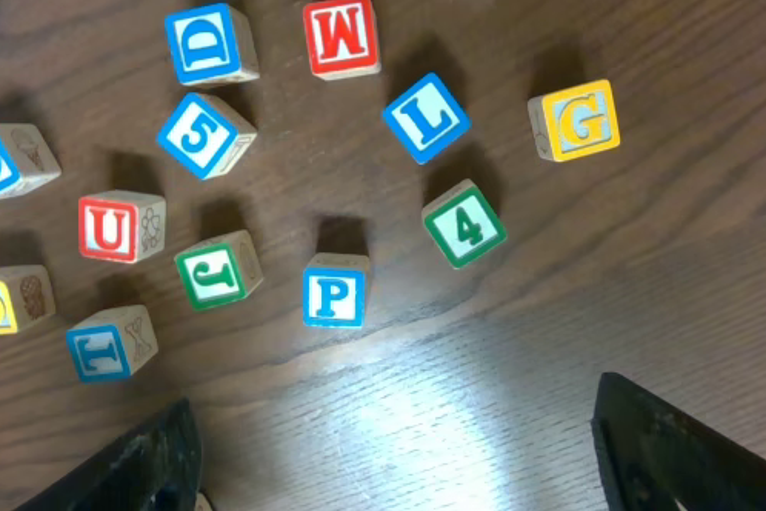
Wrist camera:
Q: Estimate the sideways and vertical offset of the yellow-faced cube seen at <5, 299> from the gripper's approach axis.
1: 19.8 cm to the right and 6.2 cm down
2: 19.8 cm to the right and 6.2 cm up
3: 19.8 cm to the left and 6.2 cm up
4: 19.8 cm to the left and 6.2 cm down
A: 4
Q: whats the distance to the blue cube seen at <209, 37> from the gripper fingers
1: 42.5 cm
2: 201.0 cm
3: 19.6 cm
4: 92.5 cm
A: 3
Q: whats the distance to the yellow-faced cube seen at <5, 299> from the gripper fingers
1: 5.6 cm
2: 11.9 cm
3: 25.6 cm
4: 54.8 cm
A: 3
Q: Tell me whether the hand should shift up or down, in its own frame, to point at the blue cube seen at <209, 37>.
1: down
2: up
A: 2
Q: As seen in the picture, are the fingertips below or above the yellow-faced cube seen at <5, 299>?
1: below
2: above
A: 1
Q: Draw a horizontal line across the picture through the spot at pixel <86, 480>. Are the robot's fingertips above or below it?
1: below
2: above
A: 2
